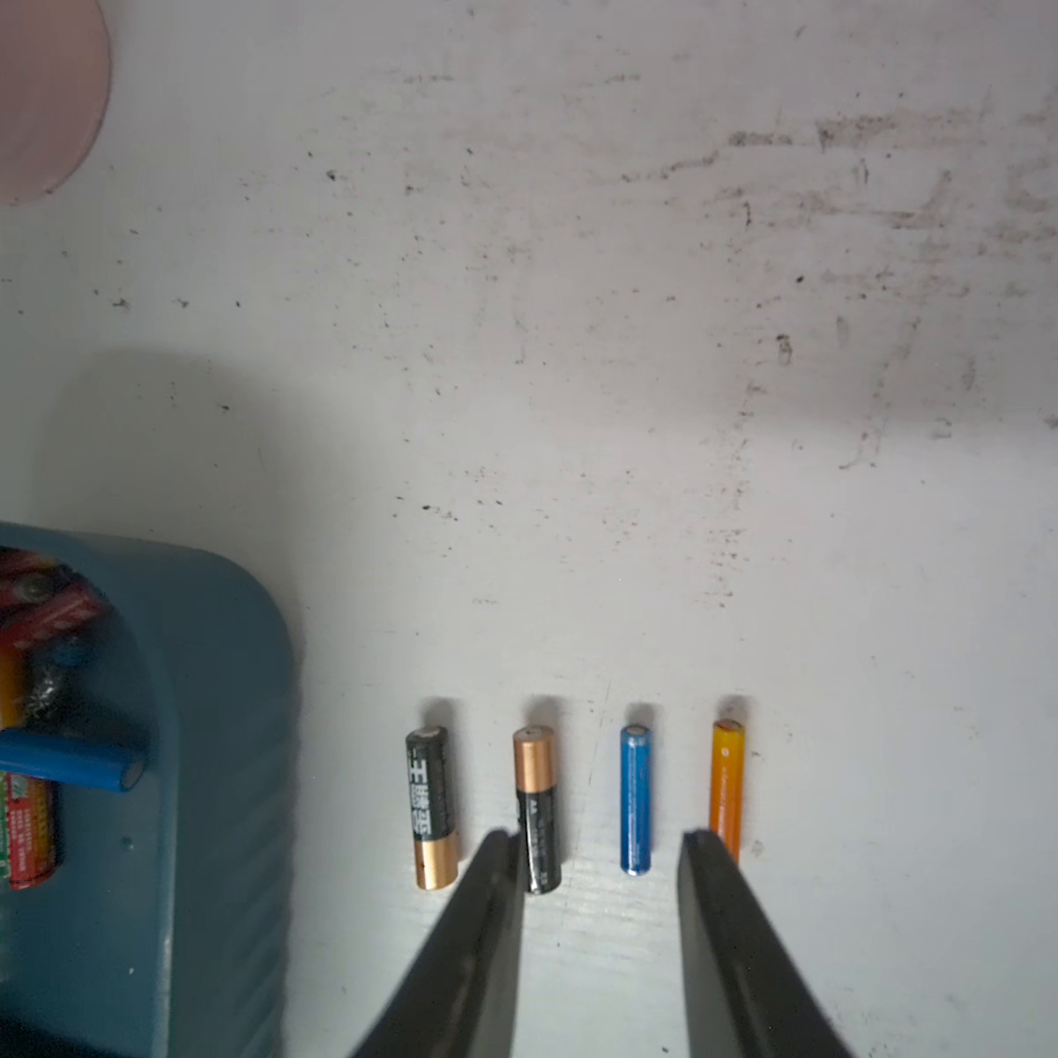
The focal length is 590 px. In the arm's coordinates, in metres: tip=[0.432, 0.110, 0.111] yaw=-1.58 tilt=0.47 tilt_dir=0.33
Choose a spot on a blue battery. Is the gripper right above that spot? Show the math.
Blue battery: at (635, 736)
Where the gripper would land: (640, 682)
Error right in the picture ≈ -0.001 m
Error up in the picture ≈ -0.014 m
Picture right, in the arm's axes = (cos(yaw), sin(yaw)) = (cos(-1.58), sin(-1.58)) = (-0.009, -1.000)
Picture up, in the arm's axes = (-sin(yaw), cos(yaw)) = (1.000, -0.009)
Move = error right × picture right + error up × picture up = -0.001 × (-0.009, -1.000) + (-0.014) × (1.000, -0.009) = (-0.014, 0.001) m
Target = tip + move = (0.432, 0.110) + (-0.014, 0.001) = (0.418, 0.111) m
Length of the move = √((-0.014)² + 0.001²) = 0.014 m
Lined up (within 0.02 m)? 0.014 < 0.02, so yes
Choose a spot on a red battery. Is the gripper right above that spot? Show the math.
Red battery: at (41, 622)
Where the gripper would land: (640, 682)
Error right in the picture ≈ -0.223 m
Error up in the picture ≈ 0.012 m
Picture right, in the arm's axes = (cos(yaw), sin(yaw)) = (cos(-1.58), sin(-1.58)) = (-0.009, -1.000)
Picture up, in the arm's axes = (-sin(yaw), cos(yaw)) = (1.000, -0.009)
Move = error right × picture right + error up × picture up = -0.223 × (-0.009, -1.000) + 0.012 × (1.000, -0.009) = (0.014, 0.223) m
Target = tip + move = (0.432, 0.110) + (0.014, 0.223) = (0.446, 0.333) m
Length of the move = √(0.014² + 0.223²) = 0.223 m
Lined up (within 0.02 m)? 0.223 ≥ 0.02, so no
